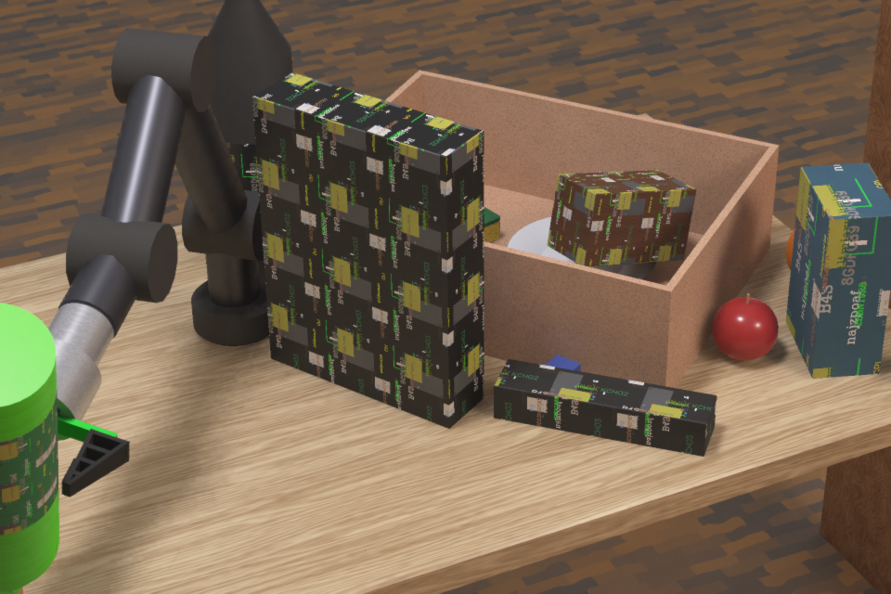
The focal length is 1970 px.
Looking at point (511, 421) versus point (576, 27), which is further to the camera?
point (576, 27)

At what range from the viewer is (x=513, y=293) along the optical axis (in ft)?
5.929

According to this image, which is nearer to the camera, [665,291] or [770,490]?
[665,291]

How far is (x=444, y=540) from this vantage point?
163.0 cm

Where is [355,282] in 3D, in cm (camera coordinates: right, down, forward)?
(-8.0, -1.3, 174.3)

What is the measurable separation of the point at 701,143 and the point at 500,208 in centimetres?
23.3

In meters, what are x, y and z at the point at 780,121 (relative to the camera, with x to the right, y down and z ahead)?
(0.659, -0.346, 3.878)

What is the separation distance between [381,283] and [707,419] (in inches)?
12.09

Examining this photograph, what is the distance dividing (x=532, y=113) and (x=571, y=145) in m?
0.052

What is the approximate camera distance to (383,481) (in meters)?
1.698

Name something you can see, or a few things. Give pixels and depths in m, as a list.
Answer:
- box (621, 217): 1.892 m

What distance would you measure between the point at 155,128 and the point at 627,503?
19.85 inches

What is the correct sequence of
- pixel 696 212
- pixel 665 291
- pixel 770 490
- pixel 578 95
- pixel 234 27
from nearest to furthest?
pixel 665 291 → pixel 234 27 → pixel 696 212 → pixel 770 490 → pixel 578 95

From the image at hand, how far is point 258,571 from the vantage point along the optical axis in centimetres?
160.0

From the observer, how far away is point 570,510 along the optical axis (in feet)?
5.451

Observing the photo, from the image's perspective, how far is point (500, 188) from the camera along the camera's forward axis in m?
2.123

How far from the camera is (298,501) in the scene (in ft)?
5.499

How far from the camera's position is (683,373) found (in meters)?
1.827
